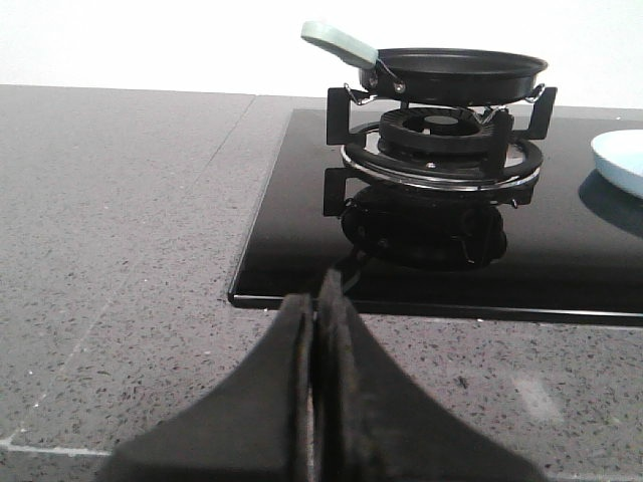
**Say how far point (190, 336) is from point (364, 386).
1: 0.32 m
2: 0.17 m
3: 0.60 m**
2

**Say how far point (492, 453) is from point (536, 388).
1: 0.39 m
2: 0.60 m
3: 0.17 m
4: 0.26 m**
3

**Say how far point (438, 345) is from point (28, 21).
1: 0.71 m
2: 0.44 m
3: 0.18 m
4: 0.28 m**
1

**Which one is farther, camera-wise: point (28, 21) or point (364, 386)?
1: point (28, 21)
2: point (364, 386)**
1

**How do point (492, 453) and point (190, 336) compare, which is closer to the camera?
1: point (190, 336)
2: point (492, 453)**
2

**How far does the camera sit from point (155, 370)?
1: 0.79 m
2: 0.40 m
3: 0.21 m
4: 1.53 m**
3

